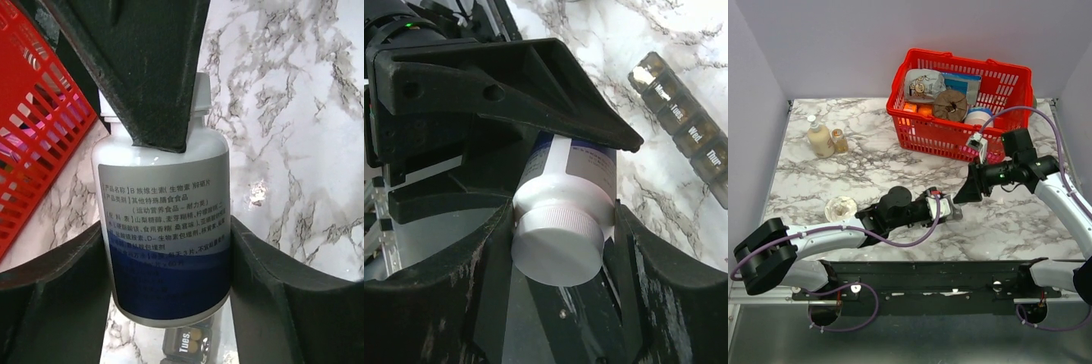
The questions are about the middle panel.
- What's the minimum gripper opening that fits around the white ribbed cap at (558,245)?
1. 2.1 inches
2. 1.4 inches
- 2
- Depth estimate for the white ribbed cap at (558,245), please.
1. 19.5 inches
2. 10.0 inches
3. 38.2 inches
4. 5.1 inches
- 4
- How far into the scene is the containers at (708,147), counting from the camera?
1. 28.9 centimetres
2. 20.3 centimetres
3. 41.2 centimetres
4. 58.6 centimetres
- 1
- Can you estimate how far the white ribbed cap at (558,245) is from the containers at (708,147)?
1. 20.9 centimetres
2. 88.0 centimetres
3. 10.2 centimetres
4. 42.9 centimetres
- 1
